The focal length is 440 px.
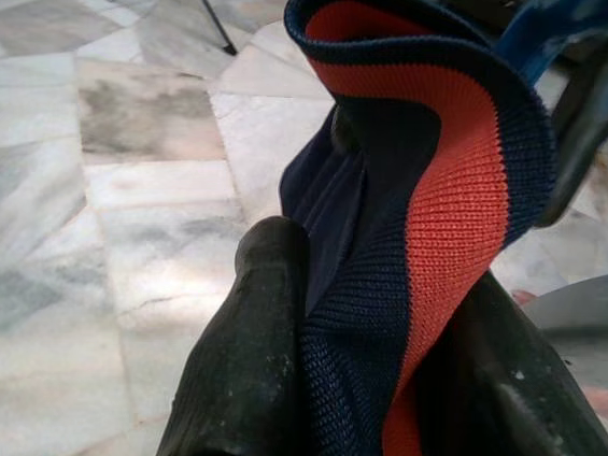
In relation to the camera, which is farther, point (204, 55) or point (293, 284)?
point (204, 55)

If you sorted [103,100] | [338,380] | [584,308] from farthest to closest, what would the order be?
[103,100] → [584,308] → [338,380]

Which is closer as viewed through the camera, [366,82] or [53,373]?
[366,82]

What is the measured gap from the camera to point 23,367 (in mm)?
758

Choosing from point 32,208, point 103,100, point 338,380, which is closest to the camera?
point 338,380

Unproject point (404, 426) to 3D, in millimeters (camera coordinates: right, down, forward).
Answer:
(15, 29, 64)

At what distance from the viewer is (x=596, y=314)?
34.7 cm

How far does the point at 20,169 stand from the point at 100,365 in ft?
1.602

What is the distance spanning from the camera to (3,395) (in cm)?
73.3

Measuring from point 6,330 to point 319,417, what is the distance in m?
0.912

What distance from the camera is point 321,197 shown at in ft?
0.445

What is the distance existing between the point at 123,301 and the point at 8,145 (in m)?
0.482

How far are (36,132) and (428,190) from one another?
1.168 metres

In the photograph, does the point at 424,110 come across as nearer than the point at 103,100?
Yes

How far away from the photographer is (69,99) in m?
1.081

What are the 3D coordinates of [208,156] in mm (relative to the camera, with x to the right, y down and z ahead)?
(-224, -168, 1030)

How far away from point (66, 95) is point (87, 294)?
1.798 feet

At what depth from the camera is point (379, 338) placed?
58mm

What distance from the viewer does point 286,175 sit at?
183mm

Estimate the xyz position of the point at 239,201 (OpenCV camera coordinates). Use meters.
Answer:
(-0.142, -0.058, 0.971)

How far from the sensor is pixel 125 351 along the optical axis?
784 millimetres

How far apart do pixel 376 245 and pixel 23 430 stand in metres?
0.853

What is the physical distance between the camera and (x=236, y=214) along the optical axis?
3.128 feet
